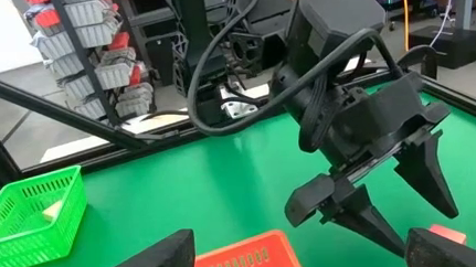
> How far do I shift left or right to line up with the red tray at (252, 266)?
[1] right 2.1 centimeters
[2] left 2.1 centimeters
[2] left 2.1 centimeters
> For alignment with the red tray at (252, 266), how much vertical motion in the tool frame does the gripper need?
[1] up 13.1 centimeters
[2] down 13.1 centimeters
[2] down 13.1 centimeters
> Estimate the camera's range to the red tray at (252, 266).
[1] 32.3 centimeters
[2] 56.2 centimeters
[3] 10.6 centimeters
[4] 18.5 centimeters
[1] 32.3 centimeters
